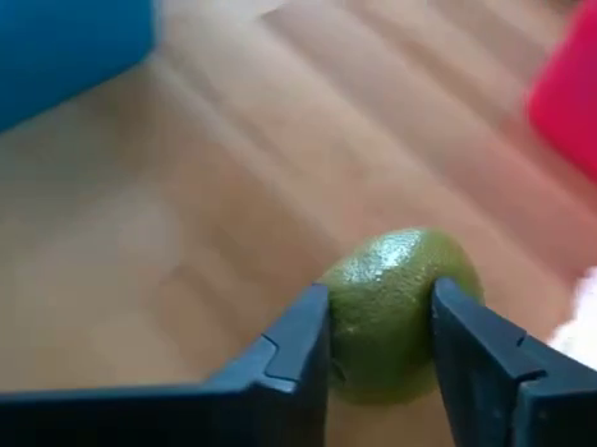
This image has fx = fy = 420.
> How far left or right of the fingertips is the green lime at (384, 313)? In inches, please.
0.1 inches to the left.
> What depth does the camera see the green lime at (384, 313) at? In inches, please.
3.9 inches.
